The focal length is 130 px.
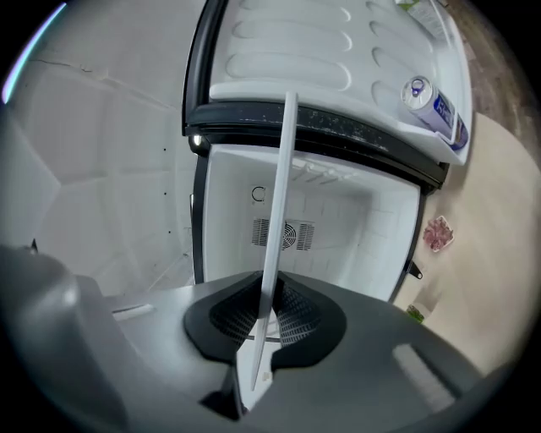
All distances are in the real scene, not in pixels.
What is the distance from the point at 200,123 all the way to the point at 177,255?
4741mm

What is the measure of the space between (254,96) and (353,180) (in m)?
0.241

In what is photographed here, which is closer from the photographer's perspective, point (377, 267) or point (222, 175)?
point (222, 175)

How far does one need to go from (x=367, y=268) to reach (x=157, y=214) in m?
3.993

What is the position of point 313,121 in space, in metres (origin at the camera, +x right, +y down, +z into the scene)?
(0.047, -0.103, 0.121)

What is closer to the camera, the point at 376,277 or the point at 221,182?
the point at 221,182

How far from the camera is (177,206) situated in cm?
343.1

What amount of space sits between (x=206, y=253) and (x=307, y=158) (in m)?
0.222

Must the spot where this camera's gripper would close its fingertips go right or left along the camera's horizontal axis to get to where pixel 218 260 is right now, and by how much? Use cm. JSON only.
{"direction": "left", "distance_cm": 10.1}

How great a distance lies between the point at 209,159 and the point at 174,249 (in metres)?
4.500

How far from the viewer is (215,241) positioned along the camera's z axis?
0.229m

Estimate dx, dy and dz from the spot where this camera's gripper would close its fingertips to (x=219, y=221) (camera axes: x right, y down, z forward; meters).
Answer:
(-0.092, -0.038, 0.129)

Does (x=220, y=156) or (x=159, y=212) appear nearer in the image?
(x=220, y=156)

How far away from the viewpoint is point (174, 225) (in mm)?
3357

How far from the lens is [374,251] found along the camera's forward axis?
0.310m

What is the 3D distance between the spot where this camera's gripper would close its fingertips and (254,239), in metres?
0.318

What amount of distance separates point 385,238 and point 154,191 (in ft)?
12.832

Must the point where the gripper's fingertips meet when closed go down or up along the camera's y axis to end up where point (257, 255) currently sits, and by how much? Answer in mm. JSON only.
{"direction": "down", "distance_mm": 93}

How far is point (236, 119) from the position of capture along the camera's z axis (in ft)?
0.398

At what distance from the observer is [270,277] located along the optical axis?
0.089 m

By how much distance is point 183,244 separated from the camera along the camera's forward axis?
12.222 ft

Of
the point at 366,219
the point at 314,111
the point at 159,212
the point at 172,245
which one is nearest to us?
the point at 314,111

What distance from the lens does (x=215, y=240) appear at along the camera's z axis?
22.4cm

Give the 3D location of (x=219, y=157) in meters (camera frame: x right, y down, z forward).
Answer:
(-0.083, -0.090, 0.188)

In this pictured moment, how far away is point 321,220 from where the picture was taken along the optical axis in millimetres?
394

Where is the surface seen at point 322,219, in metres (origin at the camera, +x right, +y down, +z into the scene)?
(0.166, 0.019, 0.393)

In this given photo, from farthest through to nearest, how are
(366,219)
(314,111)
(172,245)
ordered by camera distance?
1. (172,245)
2. (366,219)
3. (314,111)
